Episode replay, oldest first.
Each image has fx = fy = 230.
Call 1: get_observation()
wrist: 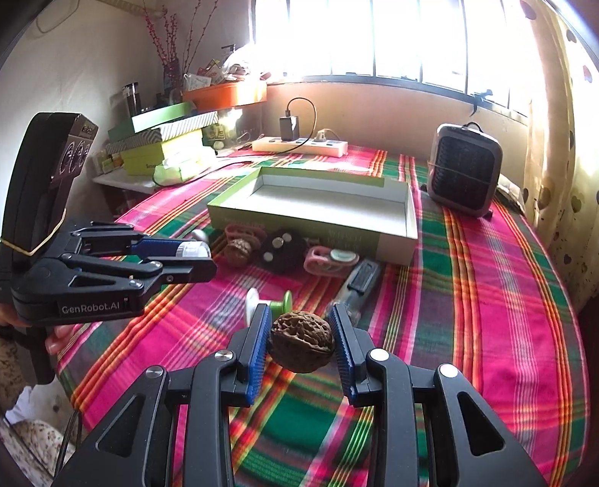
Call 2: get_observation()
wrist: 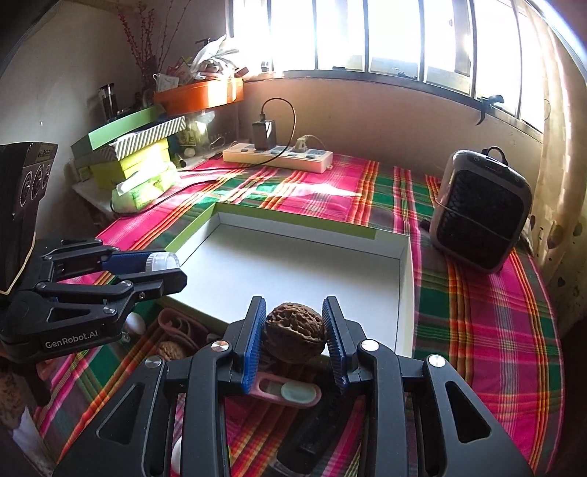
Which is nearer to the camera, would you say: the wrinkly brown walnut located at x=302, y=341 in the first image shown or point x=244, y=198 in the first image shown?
wrinkly brown walnut located at x=302, y=341 in the first image shown
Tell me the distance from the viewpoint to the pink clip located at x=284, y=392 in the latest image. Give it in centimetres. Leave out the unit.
12.3
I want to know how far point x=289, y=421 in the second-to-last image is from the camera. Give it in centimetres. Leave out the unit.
11.4
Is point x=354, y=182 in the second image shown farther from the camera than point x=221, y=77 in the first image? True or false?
false
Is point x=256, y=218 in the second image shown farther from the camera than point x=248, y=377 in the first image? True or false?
true
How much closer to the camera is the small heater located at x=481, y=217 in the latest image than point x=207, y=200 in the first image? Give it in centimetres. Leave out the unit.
18.9
